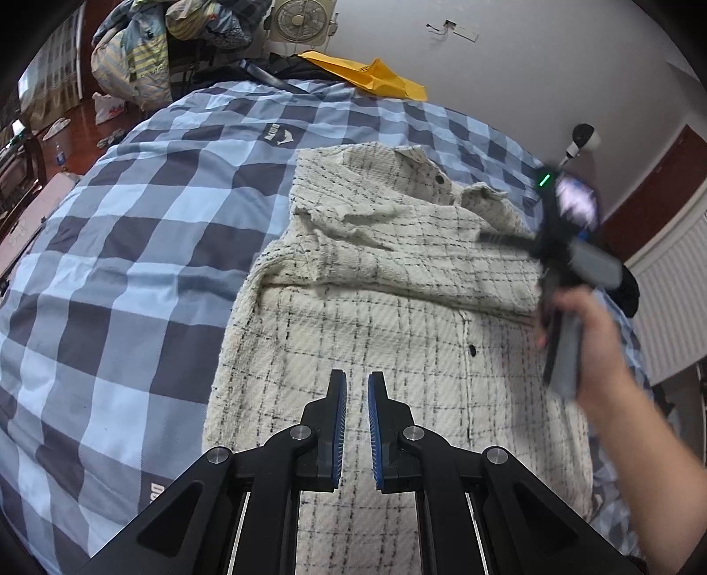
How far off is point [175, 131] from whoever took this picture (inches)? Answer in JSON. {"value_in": 13.3}
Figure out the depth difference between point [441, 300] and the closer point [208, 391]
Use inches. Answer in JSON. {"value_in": 4.0}
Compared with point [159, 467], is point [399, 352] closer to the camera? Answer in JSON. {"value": false}
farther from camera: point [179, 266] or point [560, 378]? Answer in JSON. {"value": "point [179, 266]"}
